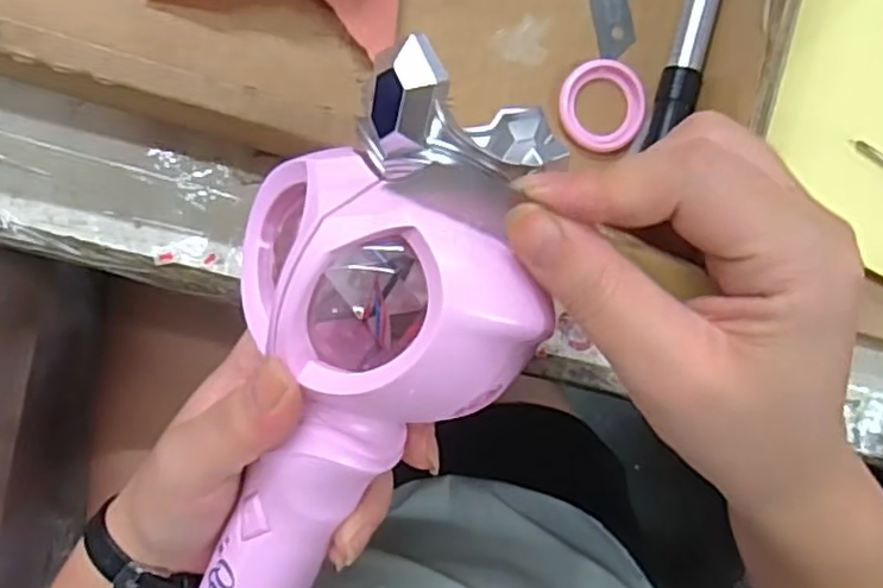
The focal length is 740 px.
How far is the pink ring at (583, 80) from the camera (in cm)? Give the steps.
Endpoints: (602, 58), (602, 155)
True size: about 4.1 cm
Size in pixels = 155 - 58 = 97 px
Distance from the camera = focal length * true size / size in pixels = 740 * 4.1 / 97 = 31.3 cm
